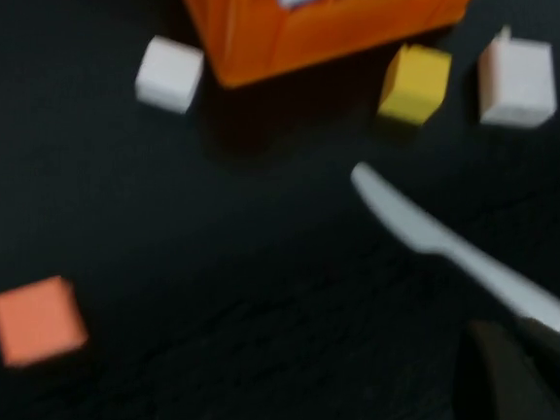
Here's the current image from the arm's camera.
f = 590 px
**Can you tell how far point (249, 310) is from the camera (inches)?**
15.1 in.

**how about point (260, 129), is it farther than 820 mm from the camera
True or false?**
False.

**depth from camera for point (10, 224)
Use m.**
0.379 m.

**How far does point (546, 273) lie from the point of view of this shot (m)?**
0.421 m.

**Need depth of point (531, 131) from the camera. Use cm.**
45.7 cm.

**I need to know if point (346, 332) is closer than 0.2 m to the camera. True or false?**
False.

